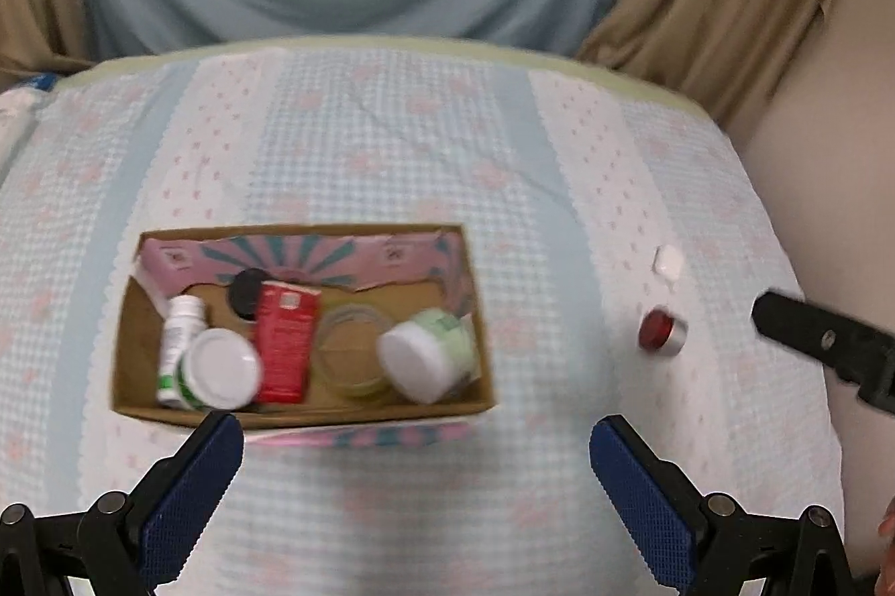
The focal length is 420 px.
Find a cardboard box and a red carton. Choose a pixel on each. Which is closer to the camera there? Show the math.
Cardboard box: pixel (140, 320), depth ≈ 29.8 cm
Red carton: pixel (285, 308), depth ≈ 33.5 cm
Depths: 29.8 < 33.5
Closer to the camera: cardboard box
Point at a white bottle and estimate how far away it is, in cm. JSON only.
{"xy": [184, 322], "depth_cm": 32.8}
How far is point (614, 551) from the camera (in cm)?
31.9
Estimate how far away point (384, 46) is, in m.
0.606
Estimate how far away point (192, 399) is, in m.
0.291
